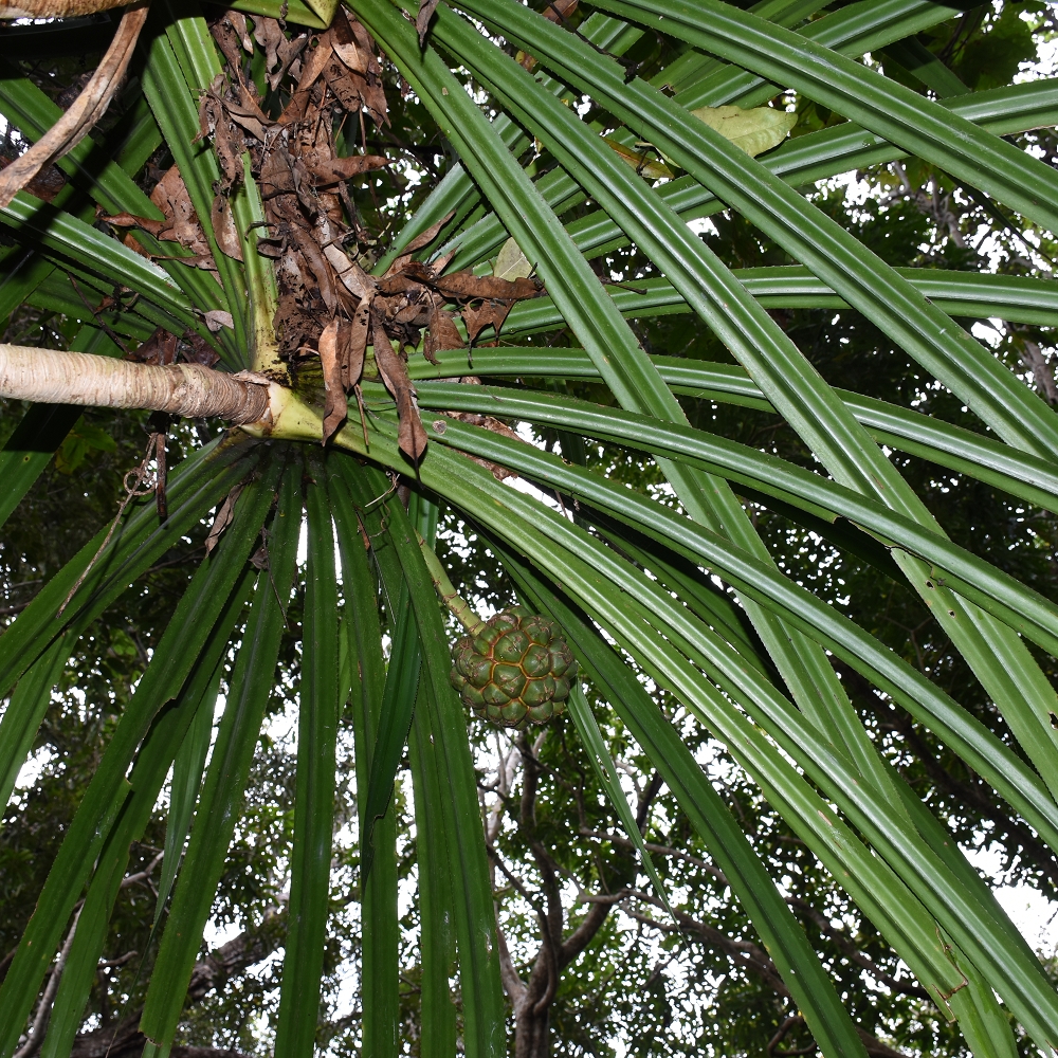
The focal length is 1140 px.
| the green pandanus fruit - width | 14 cm. |
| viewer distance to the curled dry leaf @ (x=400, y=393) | 111 cm. |
